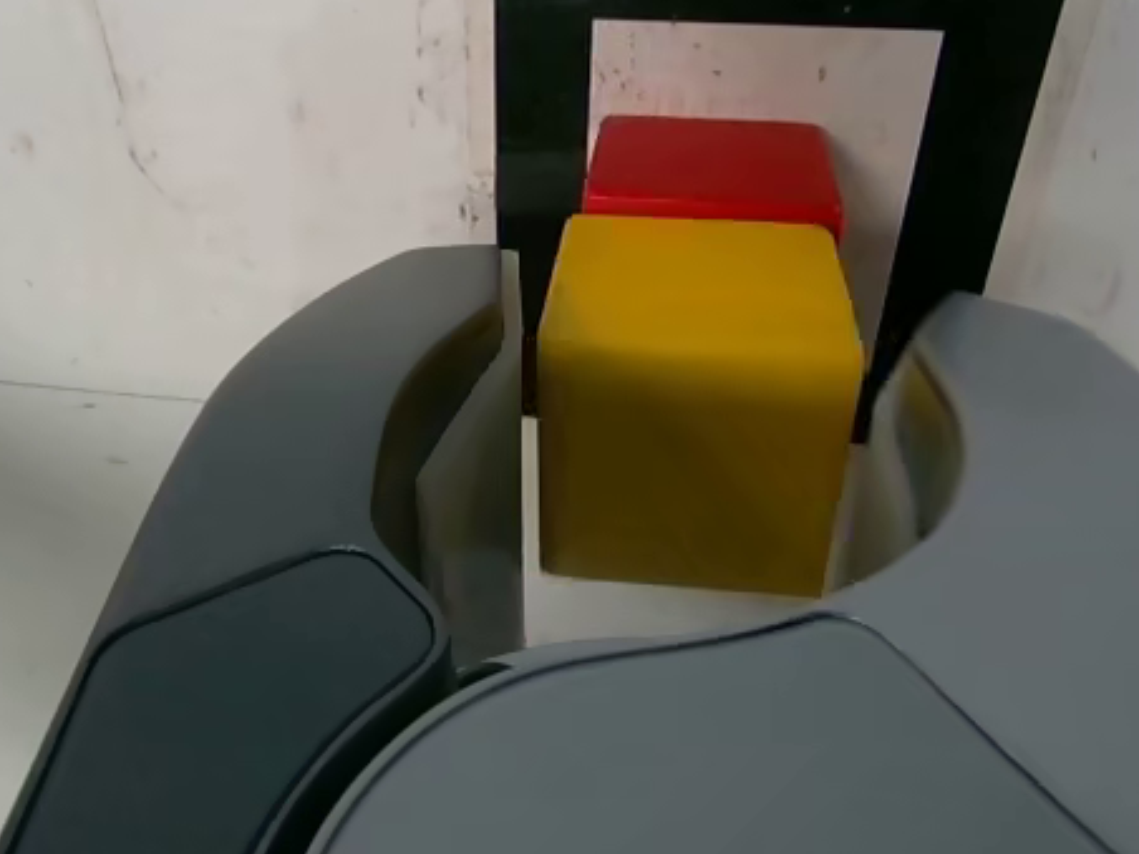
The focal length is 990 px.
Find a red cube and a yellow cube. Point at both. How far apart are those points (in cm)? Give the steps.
Red cube: at (656, 165), depth ≈ 16.4 cm
Yellow cube: at (696, 343), depth ≈ 11.6 cm
Gap across the image ≈ 3.2 cm
Depth gap = 16.4 − 11.6 = 4.8 cm
Total distance = √(gap across the image² + depth gap²) = √(3.2² + 4.8²) = 5.8 cm
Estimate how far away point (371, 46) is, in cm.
18.8
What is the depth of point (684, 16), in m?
0.176
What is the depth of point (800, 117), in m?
0.182
